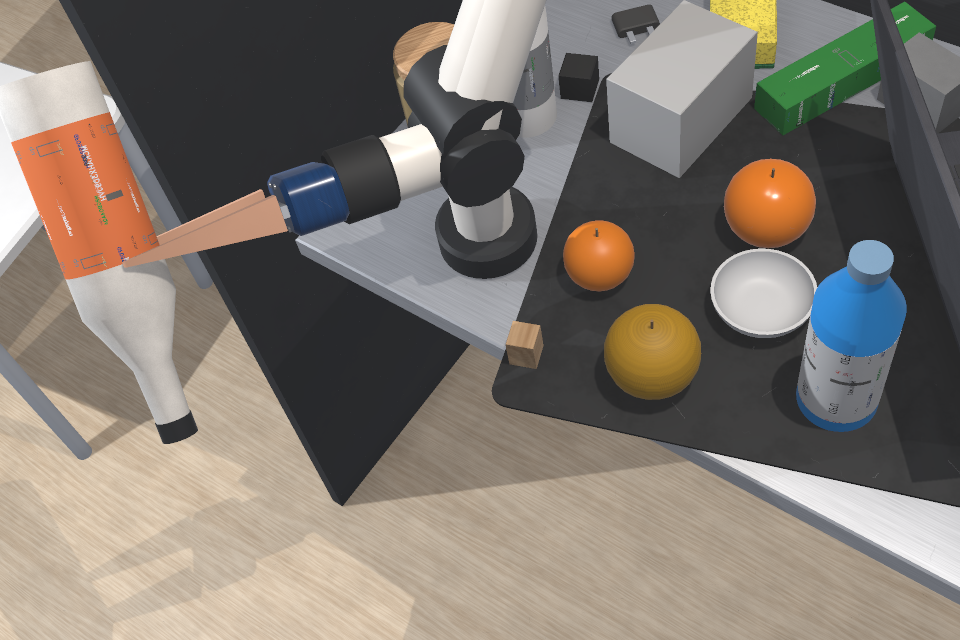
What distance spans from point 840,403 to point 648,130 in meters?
0.331

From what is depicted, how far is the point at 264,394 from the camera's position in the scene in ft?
6.686

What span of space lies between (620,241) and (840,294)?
0.783 feet

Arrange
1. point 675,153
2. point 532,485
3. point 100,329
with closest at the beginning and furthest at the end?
point 100,329
point 675,153
point 532,485

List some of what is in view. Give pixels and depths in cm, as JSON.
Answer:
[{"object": "box", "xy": [681, 87], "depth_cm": 108.6}]

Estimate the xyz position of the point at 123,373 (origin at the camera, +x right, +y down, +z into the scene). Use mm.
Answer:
(-634, 95, 2101)

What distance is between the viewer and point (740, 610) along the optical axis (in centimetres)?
172.5

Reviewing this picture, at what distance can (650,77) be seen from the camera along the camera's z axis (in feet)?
3.603

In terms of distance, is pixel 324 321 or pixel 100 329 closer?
pixel 100 329

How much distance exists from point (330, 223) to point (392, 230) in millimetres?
233

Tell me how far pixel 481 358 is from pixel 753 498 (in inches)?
20.06

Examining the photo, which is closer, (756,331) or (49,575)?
(756,331)

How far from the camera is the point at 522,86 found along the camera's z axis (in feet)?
3.742

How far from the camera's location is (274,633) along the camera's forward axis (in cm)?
179.8

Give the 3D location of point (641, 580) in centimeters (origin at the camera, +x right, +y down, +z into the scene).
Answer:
(24.2, 39.0, 176.9)

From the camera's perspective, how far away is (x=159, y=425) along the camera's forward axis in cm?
94.9

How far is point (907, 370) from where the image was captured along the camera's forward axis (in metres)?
0.998

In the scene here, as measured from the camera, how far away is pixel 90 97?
0.883 meters
